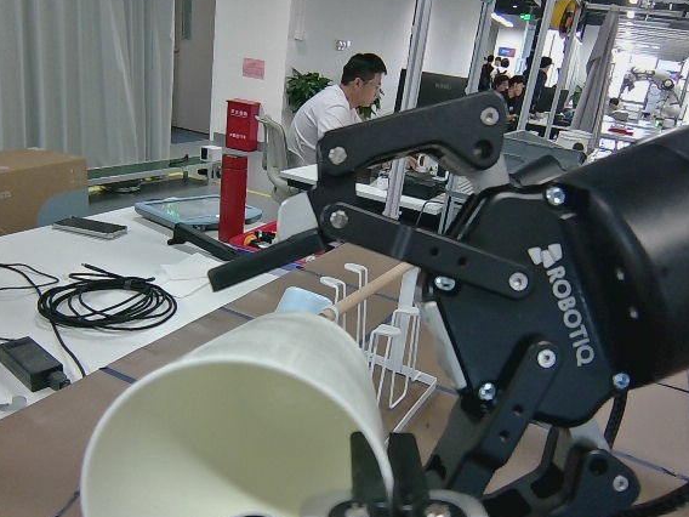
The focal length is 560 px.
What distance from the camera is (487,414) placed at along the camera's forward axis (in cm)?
18.0

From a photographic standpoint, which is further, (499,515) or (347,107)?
(347,107)

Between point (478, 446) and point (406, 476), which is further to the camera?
point (478, 446)

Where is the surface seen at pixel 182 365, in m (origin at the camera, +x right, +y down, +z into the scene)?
(-0.043, 0.029, 0.151)

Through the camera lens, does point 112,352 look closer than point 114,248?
Yes

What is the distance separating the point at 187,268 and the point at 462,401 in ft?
3.672

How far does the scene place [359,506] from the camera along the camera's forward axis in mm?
114

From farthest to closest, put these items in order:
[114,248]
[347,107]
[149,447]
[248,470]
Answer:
1. [347,107]
2. [114,248]
3. [248,470]
4. [149,447]

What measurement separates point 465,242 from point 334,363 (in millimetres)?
56

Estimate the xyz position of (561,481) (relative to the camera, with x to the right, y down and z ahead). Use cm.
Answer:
(7.3, 7.6, 18.9)

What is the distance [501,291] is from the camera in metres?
0.173

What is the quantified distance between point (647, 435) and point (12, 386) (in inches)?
34.10

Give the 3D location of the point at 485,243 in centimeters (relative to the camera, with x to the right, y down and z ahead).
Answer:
(4.5, -0.5, 17.9)

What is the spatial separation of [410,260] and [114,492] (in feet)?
0.347

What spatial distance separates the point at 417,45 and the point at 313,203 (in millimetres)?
1257

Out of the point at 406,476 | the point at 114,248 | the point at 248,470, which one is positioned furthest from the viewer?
the point at 114,248

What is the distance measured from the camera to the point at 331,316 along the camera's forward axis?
1.808ft

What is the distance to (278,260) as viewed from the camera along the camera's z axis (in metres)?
0.173

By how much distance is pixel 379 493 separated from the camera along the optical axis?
0.124 metres

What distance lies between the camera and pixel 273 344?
0.162 metres

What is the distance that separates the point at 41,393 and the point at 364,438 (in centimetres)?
76.7

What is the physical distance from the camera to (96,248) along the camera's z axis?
128.9 cm

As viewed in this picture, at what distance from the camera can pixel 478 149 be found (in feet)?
0.594
